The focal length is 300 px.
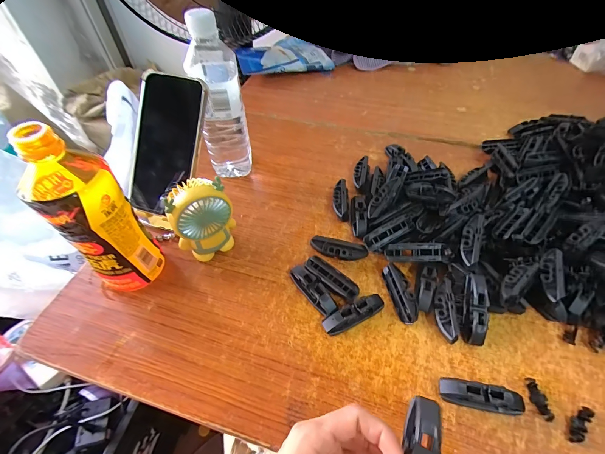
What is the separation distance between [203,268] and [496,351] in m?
0.343

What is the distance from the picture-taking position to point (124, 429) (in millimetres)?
513

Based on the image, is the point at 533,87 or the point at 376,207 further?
the point at 533,87

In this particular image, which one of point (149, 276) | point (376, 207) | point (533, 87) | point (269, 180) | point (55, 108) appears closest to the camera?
point (149, 276)

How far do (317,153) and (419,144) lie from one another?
0.182m

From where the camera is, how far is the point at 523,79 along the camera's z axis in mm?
693

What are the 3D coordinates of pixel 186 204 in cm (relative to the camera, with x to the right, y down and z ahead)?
(-11.8, -2.3, 30.8)

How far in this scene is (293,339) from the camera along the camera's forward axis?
1.048ft

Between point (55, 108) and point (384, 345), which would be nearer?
point (384, 345)

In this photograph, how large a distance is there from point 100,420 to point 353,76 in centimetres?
85.2

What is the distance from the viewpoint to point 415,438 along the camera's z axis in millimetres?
181

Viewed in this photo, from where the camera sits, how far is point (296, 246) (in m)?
0.398

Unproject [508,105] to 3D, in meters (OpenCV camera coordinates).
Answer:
(0.415, -0.243, 0.611)

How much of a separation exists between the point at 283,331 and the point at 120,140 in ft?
1.580

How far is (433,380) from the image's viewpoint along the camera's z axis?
291mm

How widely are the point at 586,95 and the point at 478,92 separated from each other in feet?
0.708

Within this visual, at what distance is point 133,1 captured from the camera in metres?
0.532

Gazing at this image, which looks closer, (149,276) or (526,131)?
(149,276)

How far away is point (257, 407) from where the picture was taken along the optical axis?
27.8cm

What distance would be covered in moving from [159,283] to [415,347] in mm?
303

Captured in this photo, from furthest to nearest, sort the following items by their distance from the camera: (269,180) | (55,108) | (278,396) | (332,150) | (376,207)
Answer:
(55,108), (332,150), (269,180), (376,207), (278,396)

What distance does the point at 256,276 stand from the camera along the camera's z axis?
37.1 centimetres

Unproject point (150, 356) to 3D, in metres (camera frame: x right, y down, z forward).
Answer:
(-0.159, 0.135, 0.311)
